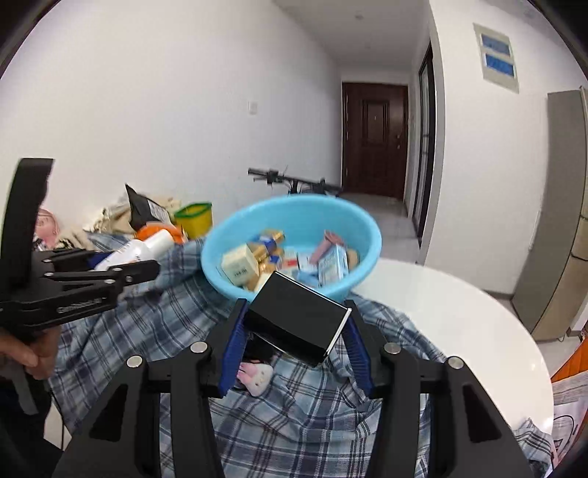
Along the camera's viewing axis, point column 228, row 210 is 132 cm out.
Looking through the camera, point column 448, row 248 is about 138 cm away.
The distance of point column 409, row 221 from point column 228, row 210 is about 265 cm.
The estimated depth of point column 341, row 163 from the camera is 391 cm.
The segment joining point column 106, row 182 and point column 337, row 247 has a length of 81 cm.
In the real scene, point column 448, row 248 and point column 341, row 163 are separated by 297 cm, point to point.
